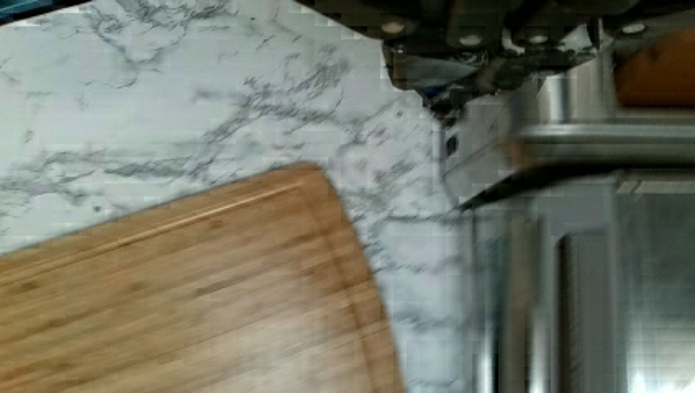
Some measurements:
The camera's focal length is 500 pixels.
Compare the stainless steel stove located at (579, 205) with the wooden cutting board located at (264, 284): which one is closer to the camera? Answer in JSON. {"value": "stainless steel stove"}
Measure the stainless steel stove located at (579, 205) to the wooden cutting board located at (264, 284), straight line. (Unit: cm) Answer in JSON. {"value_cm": 27.3}
